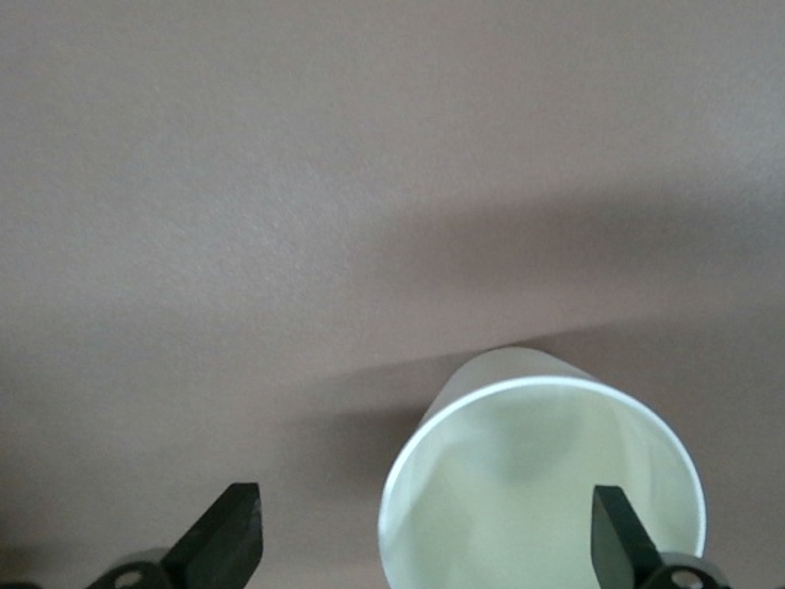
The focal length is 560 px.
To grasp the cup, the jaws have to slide right.
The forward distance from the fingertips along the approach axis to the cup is 0.008 meters.
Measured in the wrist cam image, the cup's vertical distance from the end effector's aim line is 0.020 meters down.
